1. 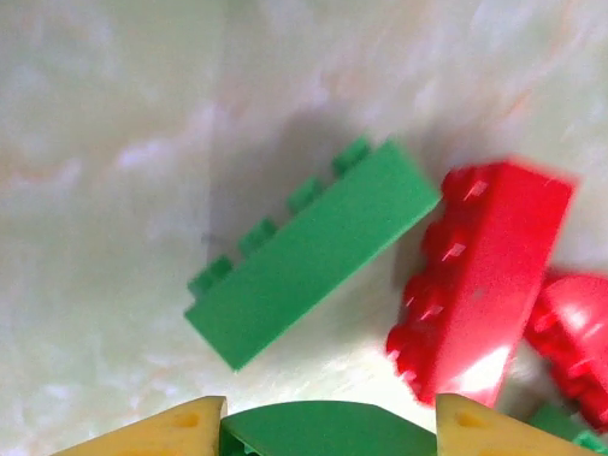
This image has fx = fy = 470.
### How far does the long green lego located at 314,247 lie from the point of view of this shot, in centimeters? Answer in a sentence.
Measured from the camera, the long green lego located at 314,247 is 10.9cm away.

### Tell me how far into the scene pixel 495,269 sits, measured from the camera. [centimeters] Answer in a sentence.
Seen from the camera, pixel 495,269 lies at a depth of 11.1cm.

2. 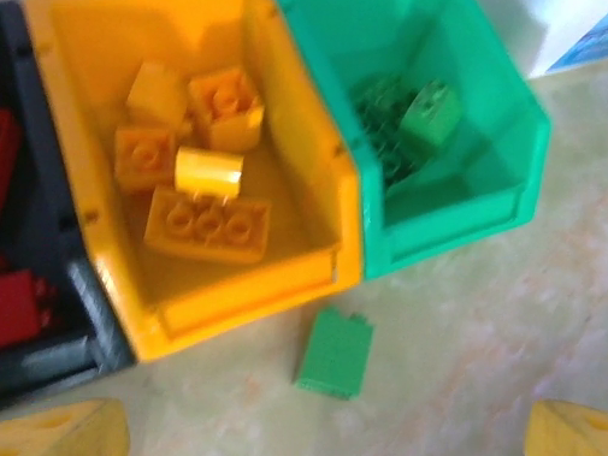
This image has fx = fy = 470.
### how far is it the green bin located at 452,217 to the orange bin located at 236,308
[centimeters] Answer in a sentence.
The real-world distance between the green bin located at 452,217 and the orange bin located at 236,308 is approximately 12.9cm.

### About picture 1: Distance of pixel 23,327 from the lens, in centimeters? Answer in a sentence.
From the look of it, pixel 23,327 is 13.9cm from the camera.

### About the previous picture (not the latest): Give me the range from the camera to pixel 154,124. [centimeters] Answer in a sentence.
Seen from the camera, pixel 154,124 lies at a depth of 13.7cm.

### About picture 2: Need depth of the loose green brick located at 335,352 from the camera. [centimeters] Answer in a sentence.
Looking through the camera, the loose green brick located at 335,352 is about 24.0cm away.

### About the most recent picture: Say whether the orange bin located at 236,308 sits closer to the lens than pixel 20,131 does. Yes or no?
yes

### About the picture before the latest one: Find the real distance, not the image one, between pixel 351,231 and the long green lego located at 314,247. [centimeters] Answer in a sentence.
As the crow flies, pixel 351,231 to the long green lego located at 314,247 is 0.9cm.

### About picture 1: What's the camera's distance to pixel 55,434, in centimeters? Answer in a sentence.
Seen from the camera, pixel 55,434 lies at a depth of 14.2cm.

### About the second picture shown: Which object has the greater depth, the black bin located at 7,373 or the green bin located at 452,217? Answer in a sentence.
Between the black bin located at 7,373 and the green bin located at 452,217, the one lying at greater depth is the green bin.

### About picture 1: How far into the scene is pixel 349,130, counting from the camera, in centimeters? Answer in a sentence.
In camera coordinates, pixel 349,130 has a depth of 13.9cm.

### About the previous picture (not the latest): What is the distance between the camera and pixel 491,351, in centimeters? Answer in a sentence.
The camera is separated from pixel 491,351 by 11.4cm.

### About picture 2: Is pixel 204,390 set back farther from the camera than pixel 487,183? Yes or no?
no

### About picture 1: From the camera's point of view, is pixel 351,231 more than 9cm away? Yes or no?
yes

